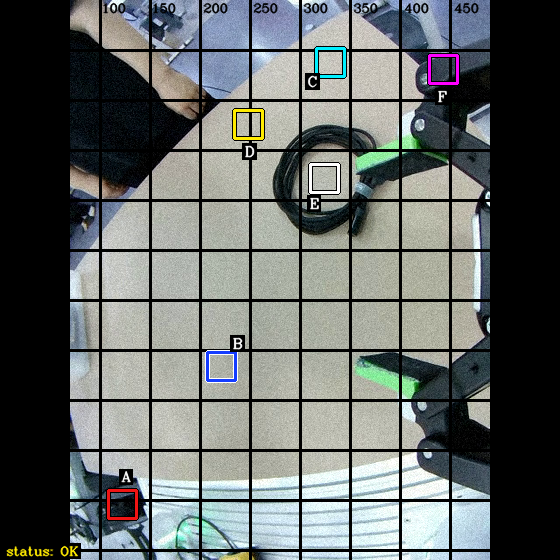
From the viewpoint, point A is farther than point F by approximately 174.3cm.
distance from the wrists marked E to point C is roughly 19.6cm
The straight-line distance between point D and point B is 36.8cm.
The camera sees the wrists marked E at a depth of 37.1cm.
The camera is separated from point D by 45.5cm.
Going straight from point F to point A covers 290.4cm.
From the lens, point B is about 43.2cm away.
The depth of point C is 38.5cm.
